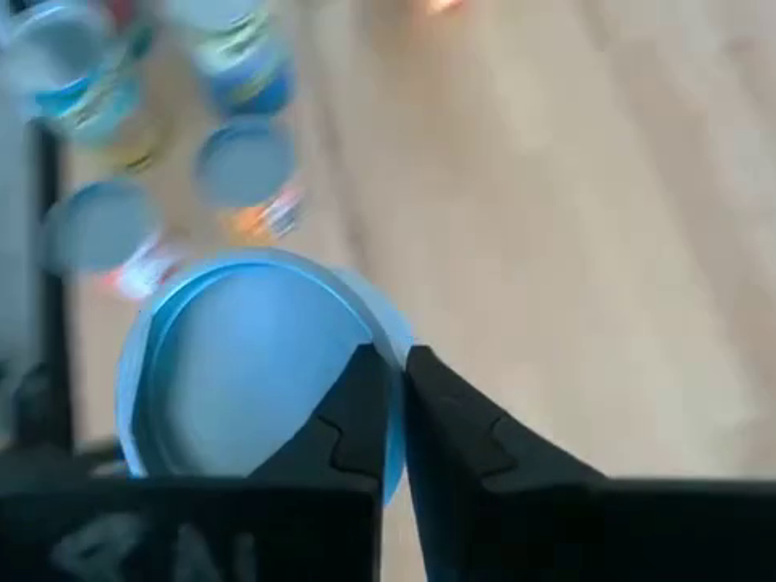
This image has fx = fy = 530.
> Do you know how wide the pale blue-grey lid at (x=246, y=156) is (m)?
roughly 0.067 m
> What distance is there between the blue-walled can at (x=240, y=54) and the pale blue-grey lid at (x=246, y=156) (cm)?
~6.4 cm
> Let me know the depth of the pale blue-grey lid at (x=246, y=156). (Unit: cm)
Somewhere near 34.0 cm.
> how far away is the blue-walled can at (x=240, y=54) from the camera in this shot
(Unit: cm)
It's about 33.3 cm away.
